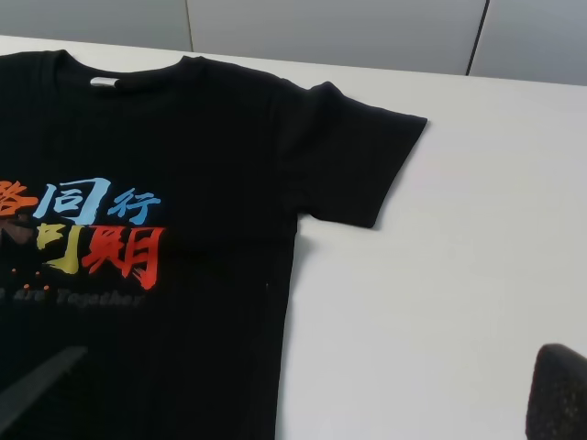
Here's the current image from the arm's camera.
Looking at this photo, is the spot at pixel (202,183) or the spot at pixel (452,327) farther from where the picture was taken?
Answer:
The spot at pixel (202,183)
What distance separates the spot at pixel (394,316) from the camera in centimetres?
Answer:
42.4 centimetres
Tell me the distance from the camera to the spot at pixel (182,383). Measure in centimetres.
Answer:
38.4 centimetres
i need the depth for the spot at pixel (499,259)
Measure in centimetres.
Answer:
46.3 centimetres
